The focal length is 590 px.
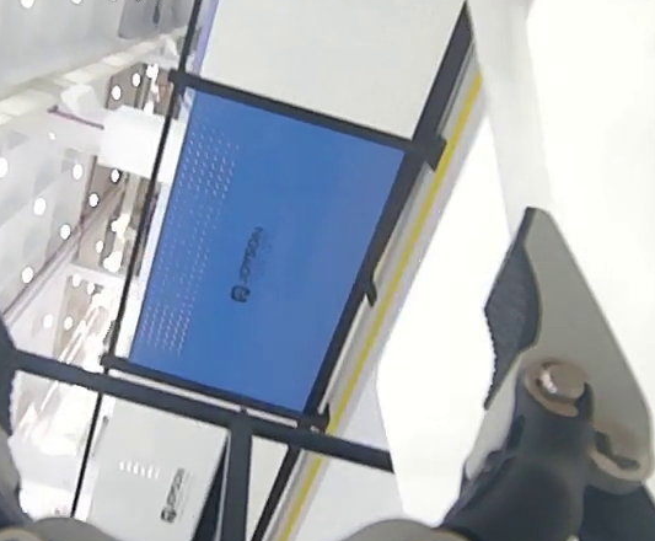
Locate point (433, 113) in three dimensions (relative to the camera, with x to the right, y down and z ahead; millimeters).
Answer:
(436, -646, 2454)

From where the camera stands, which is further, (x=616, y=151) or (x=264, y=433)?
(x=264, y=433)

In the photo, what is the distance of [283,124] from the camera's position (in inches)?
96.24

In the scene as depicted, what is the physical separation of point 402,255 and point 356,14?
100.7cm

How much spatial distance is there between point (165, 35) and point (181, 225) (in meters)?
4.888

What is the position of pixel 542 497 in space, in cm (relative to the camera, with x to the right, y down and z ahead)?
(2.5, 2.7, 7.9)

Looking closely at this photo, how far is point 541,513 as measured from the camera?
0.254 ft

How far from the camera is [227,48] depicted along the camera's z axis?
2.283 meters

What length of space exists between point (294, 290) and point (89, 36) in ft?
16.279

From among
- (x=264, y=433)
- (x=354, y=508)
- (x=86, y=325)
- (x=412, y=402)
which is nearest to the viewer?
(x=412, y=402)

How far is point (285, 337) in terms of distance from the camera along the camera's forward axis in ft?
9.623

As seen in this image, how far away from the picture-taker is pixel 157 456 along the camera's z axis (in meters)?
2.773

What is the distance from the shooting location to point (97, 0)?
610.5 cm

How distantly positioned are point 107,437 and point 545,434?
2931 millimetres

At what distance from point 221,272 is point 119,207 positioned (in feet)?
12.680

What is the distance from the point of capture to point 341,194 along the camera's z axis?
260.4cm

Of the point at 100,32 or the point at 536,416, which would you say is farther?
the point at 100,32

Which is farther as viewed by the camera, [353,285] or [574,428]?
[353,285]

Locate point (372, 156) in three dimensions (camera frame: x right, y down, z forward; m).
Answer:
(0.197, -0.485, 2.531)

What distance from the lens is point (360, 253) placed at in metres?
2.742

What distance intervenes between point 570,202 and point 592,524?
0.303m

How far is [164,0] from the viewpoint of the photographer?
261.12 inches

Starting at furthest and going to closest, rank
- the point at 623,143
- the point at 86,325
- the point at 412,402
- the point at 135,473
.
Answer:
the point at 86,325
the point at 135,473
the point at 412,402
the point at 623,143
